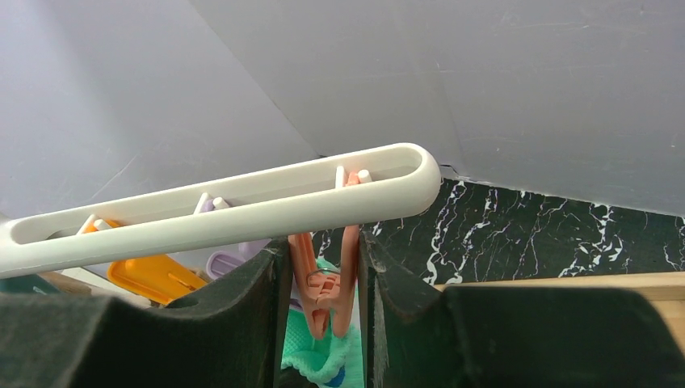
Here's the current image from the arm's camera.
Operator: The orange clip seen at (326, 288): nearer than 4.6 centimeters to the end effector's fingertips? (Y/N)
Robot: Y.
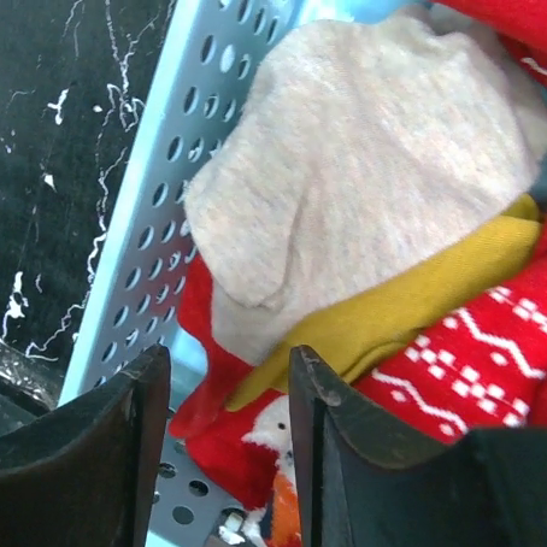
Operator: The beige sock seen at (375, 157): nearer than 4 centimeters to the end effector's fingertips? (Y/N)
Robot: N.
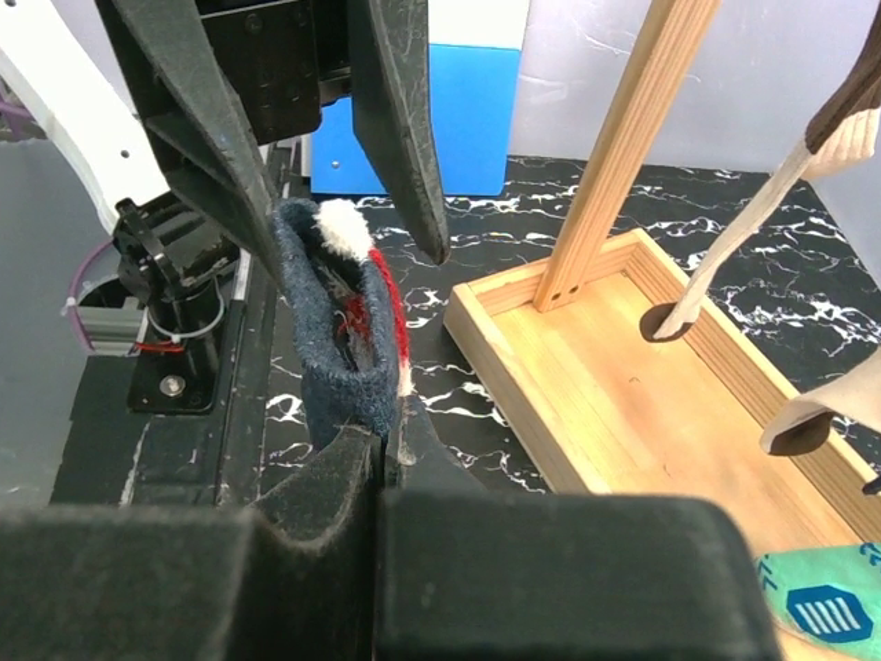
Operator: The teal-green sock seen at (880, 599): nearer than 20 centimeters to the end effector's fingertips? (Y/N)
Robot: N.
